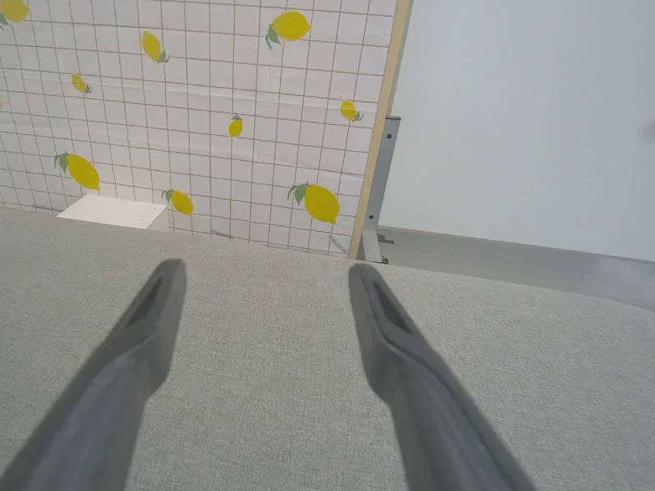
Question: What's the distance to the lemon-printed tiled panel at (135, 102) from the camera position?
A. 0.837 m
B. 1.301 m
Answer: A

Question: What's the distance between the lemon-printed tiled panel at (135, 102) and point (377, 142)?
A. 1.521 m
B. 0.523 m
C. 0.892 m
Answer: B

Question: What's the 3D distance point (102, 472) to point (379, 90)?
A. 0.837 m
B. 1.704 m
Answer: A

